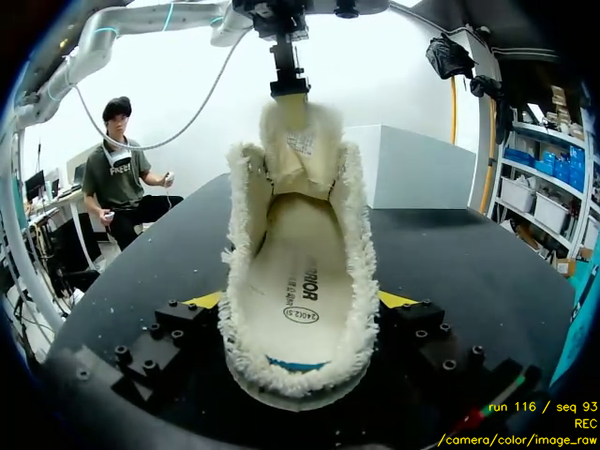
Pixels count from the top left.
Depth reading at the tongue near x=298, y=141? 5.2in.
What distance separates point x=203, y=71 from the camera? 43.1in.
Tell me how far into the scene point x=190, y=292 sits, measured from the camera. 5.1in.
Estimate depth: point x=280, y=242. 5.3in.
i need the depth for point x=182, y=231 8.9in.
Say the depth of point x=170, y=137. 50.6in.
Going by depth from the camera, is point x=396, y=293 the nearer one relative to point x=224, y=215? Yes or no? Yes.
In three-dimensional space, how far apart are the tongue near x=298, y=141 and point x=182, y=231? 7.7in.
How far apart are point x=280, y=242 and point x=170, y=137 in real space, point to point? 69.5in.
